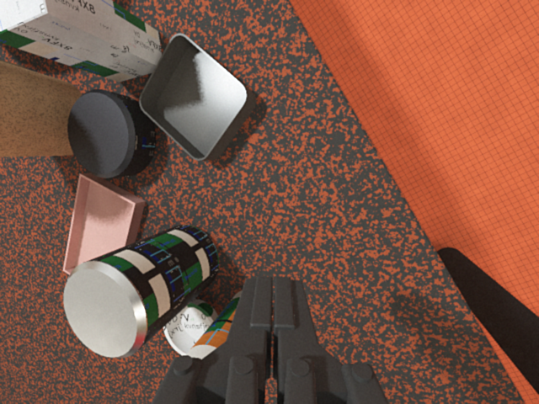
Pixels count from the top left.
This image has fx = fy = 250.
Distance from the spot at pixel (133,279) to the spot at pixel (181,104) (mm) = 169 millimeters
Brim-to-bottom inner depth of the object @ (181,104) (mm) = 22 millimeters
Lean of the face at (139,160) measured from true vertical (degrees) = 0°
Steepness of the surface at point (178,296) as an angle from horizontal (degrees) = 90°
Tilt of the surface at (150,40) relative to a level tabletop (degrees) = 90°
